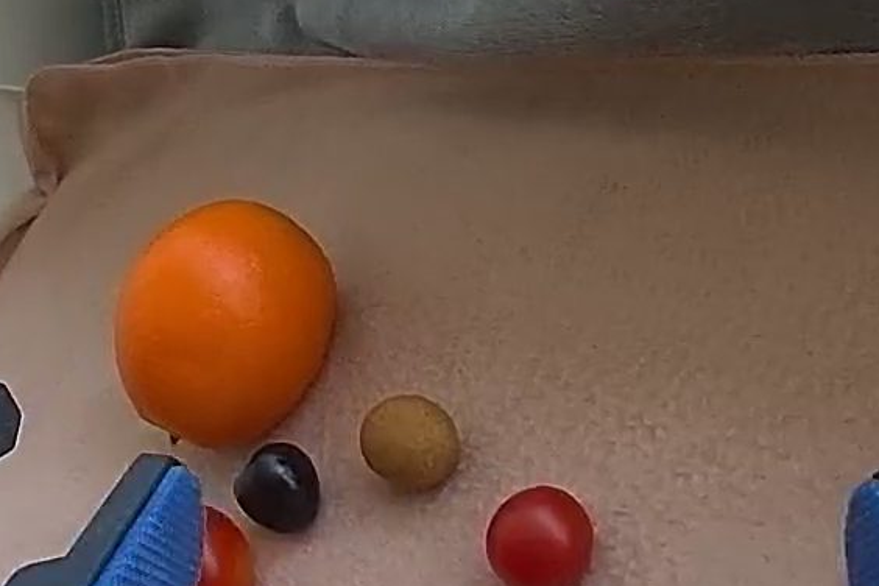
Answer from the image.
**Check whether the width of the orange @ (229, 307) is under 10 cm.
A) Yes B) No**
A

